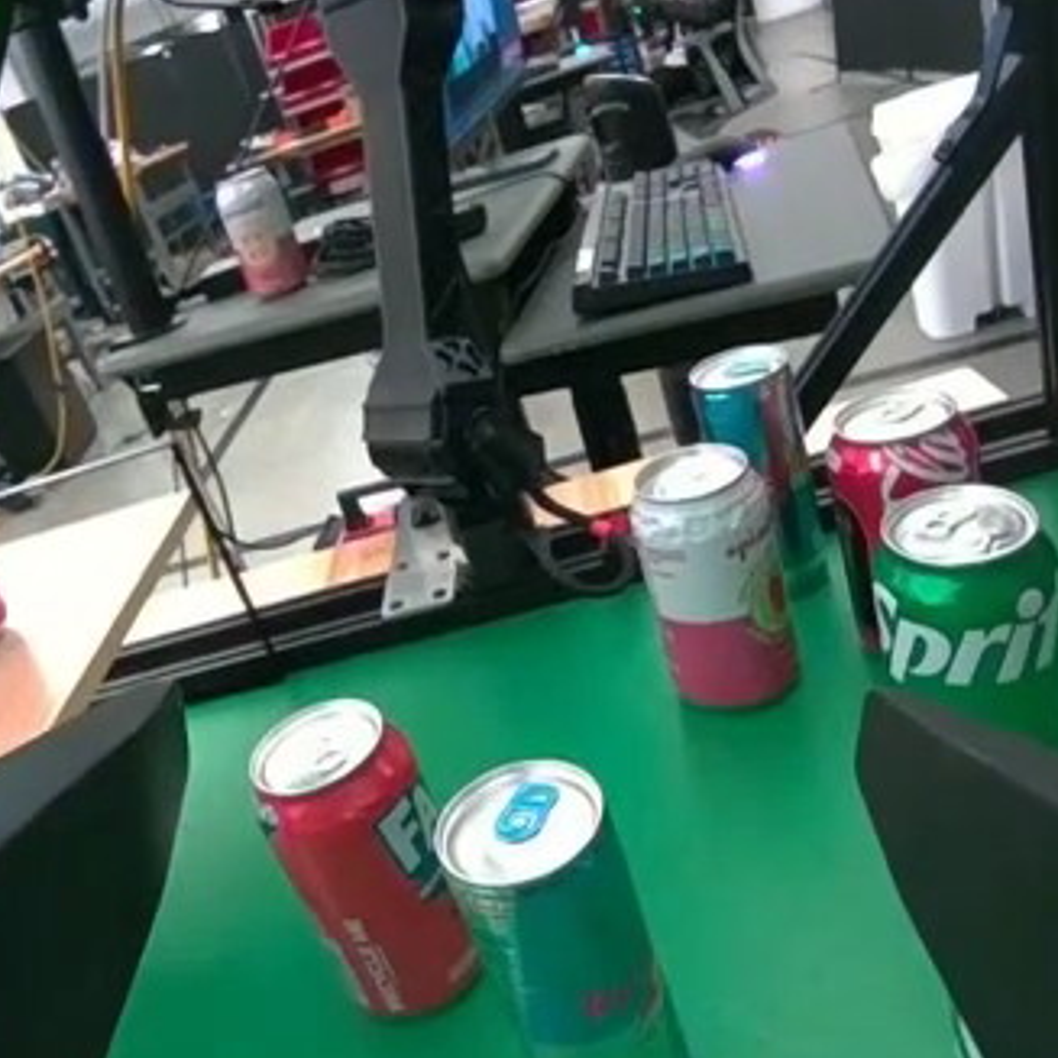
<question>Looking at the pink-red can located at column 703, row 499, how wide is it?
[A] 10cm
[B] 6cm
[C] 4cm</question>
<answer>B</answer>
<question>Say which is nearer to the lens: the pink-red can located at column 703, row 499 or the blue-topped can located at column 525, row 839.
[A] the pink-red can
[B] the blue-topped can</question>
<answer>B</answer>
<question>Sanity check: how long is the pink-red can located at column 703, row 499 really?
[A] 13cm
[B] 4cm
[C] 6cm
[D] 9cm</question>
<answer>A</answer>
